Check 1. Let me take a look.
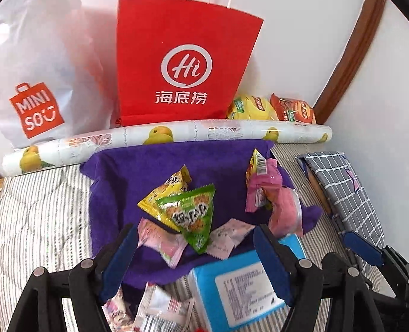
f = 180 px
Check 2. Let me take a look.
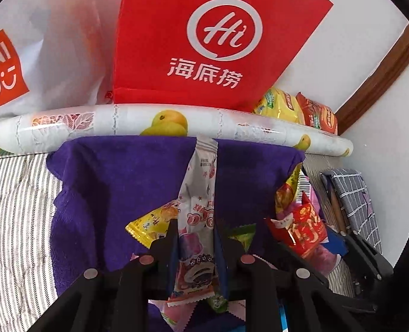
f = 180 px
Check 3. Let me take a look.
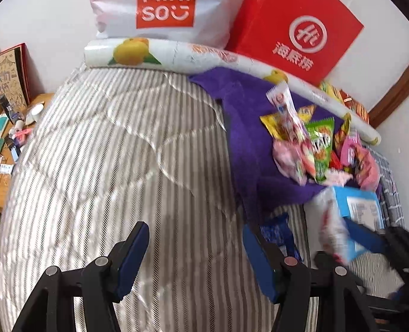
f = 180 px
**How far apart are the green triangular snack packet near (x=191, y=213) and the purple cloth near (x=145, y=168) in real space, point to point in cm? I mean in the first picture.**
13.3 cm

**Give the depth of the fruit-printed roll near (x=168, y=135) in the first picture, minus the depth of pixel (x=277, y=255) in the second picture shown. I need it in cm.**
19.6 cm

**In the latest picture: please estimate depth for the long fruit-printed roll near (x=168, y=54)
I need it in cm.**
24.0 cm

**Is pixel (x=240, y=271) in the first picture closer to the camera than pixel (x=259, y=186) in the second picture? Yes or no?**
Yes

